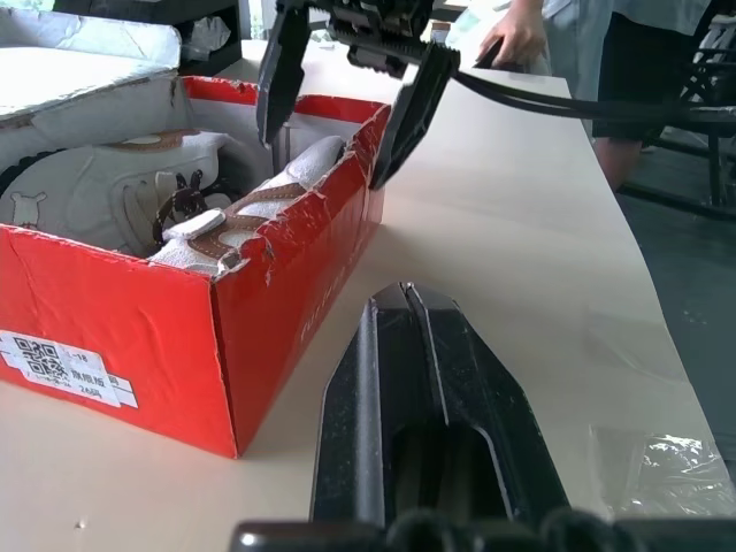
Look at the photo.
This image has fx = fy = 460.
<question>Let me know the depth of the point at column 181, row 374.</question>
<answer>14.5 cm</answer>
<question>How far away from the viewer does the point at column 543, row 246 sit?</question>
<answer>31.8 cm</answer>
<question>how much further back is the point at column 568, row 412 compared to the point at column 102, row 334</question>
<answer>5.9 cm</answer>
